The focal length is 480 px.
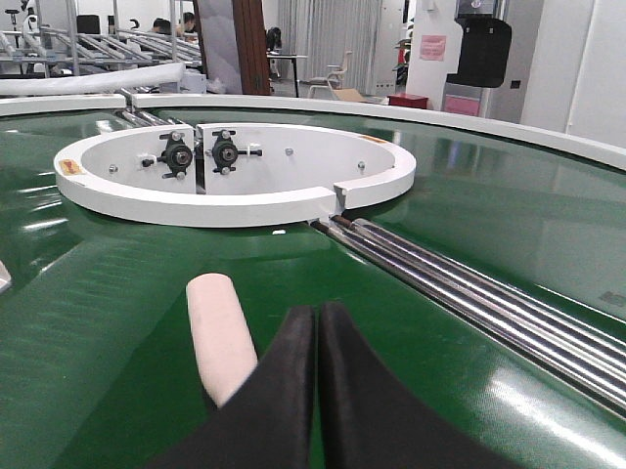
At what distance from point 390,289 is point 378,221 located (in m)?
0.213

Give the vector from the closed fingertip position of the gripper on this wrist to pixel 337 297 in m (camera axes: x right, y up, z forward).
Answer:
(0.024, -0.051, 0.375)

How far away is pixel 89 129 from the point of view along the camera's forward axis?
1214 mm

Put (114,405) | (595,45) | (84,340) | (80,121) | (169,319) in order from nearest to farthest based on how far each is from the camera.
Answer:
(114,405) → (84,340) → (169,319) → (80,121) → (595,45)

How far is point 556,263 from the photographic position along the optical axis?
1.981ft

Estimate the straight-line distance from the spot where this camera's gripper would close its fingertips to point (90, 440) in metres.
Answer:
0.266

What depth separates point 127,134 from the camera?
98.3 cm

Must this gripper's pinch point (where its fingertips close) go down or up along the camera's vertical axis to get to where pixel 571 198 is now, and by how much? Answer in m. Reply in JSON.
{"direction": "up", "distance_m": 0.064}

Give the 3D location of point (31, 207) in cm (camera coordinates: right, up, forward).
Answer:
(-39.8, 1.5, 68.4)

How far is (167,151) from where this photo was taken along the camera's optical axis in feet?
3.457

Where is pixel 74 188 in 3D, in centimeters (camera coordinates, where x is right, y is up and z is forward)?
(-33.5, 4.2, 68.0)

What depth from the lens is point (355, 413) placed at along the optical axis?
0.235ft

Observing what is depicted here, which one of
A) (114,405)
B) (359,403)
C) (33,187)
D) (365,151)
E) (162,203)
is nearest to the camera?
(359,403)

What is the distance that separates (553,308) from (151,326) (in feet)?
1.295

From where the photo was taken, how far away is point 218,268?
0.541 meters

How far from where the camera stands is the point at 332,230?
663mm

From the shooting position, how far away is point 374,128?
145.6 cm

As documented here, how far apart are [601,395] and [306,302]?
0.846ft

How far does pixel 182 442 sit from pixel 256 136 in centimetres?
113.3

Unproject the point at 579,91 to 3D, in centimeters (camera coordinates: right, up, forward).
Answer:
(179.5, 86.3, 330.9)

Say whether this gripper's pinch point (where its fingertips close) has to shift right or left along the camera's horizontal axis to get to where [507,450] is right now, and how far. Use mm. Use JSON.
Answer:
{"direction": "right", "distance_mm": 127}

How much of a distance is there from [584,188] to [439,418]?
998mm

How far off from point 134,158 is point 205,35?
59.83 inches

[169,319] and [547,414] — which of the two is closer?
[547,414]

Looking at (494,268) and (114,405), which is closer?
(114,405)

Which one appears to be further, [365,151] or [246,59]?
[246,59]

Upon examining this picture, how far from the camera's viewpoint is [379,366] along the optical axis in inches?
3.37
